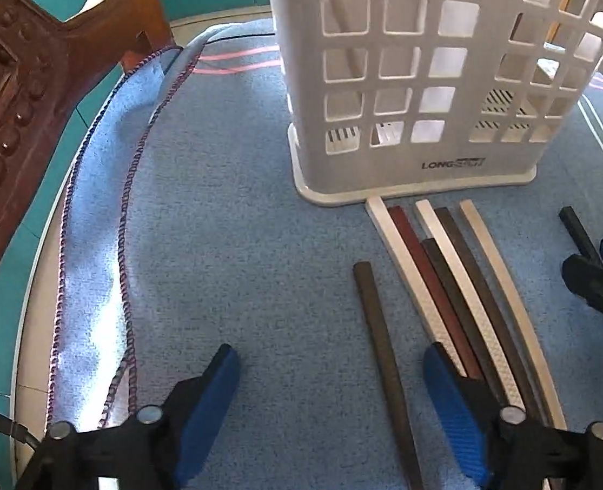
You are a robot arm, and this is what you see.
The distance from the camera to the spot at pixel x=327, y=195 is 14 cm.
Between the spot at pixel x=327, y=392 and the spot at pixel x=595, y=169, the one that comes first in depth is the spot at pixel x=327, y=392.
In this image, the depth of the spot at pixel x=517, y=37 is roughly 8 cm.
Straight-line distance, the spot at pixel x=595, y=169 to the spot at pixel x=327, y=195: 17 cm.
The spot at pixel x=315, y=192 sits 14 cm from the camera.
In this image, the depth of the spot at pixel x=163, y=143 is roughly 15 cm.
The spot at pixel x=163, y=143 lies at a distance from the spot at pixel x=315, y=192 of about 8 cm.
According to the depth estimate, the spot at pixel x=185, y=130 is 16 cm from the camera.
